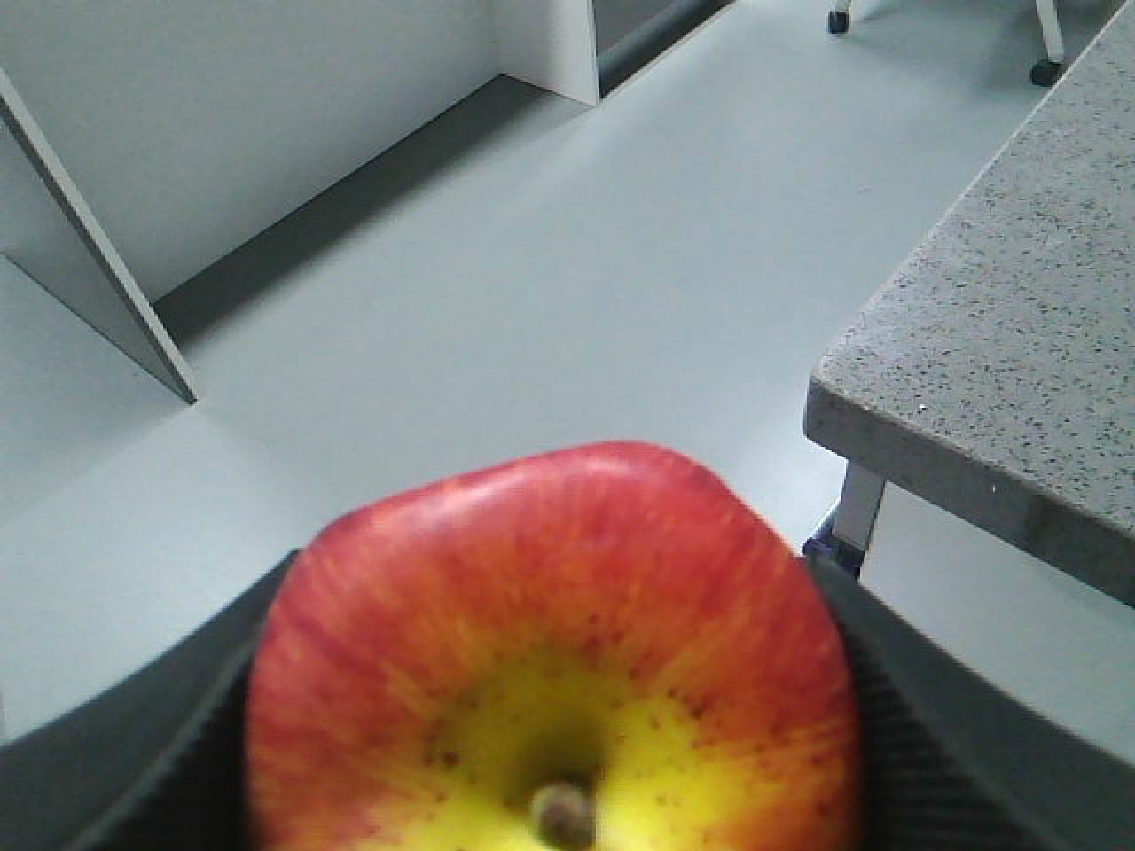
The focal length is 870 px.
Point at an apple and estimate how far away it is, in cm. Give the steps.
Position in the image: (564, 651)
Opposite edges: (259, 646), (841, 646)
Size in the image = 841 - 259 = 582 px
Real size ≈ 5.6 cm
Distance from the camera = focal length × real size / size in the image = 870 × 5.6 / 582 = 8.4 cm
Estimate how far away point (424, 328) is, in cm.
166.8
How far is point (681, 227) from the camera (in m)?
1.788
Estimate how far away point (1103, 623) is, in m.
0.349
